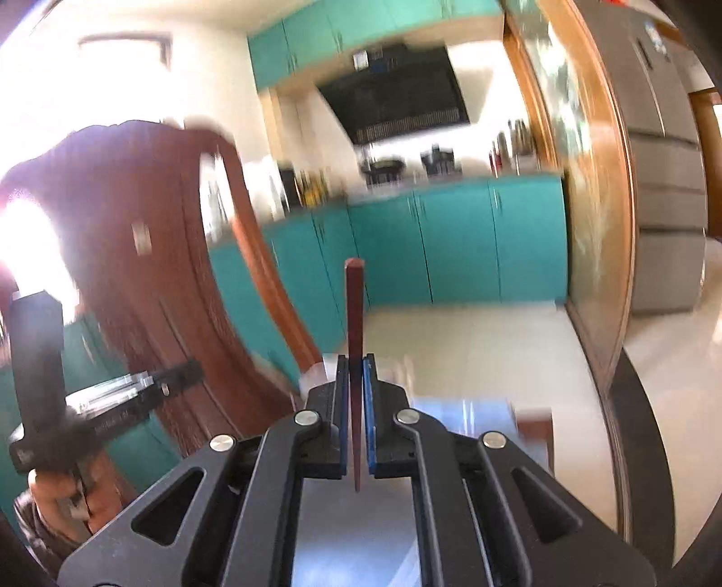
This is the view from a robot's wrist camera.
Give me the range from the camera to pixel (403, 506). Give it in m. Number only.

0.29

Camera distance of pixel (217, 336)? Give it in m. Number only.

0.34

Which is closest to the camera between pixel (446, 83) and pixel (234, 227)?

pixel (234, 227)

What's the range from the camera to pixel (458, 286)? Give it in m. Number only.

1.57

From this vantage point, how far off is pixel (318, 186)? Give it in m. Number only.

2.09

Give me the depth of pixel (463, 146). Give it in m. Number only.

1.64

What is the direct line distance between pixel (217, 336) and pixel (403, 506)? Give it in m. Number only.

0.34

